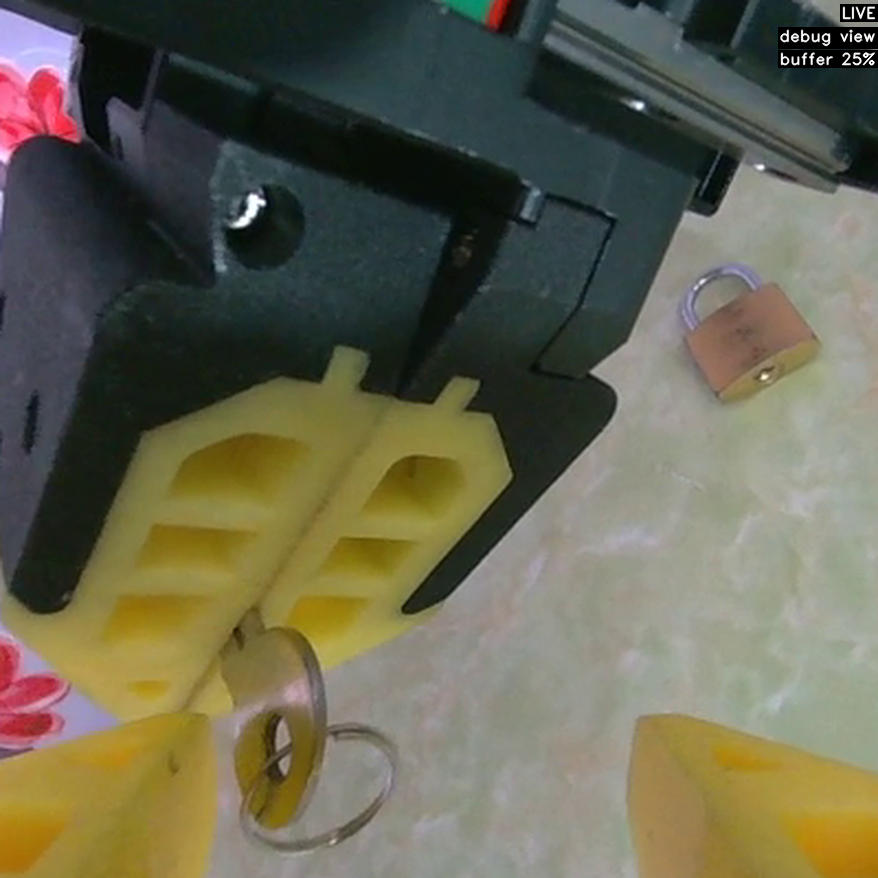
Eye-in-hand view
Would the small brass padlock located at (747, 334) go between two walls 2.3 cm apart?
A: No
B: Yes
A
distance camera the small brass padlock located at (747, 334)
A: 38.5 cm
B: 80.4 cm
A
